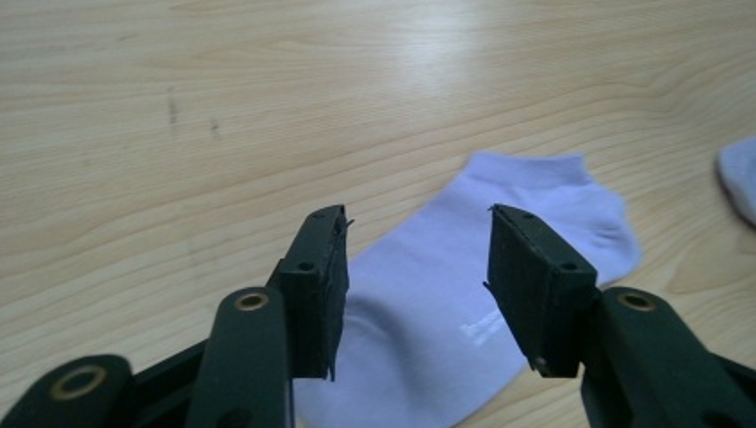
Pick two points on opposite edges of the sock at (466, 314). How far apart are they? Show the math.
Physical size: about 7.9 cm
Edges: (391, 232), (518, 372)
Apparent size = sqrt((518 - 391)^2 + (372 - 232)^2) = 189 px
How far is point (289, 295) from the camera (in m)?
0.07
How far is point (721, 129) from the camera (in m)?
0.25
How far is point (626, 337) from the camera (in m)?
0.06
